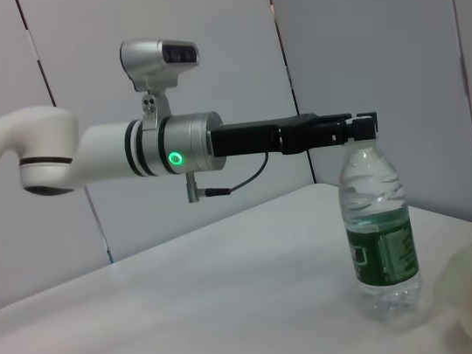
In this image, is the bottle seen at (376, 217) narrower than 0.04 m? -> nope
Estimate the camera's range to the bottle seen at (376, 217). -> 467 mm
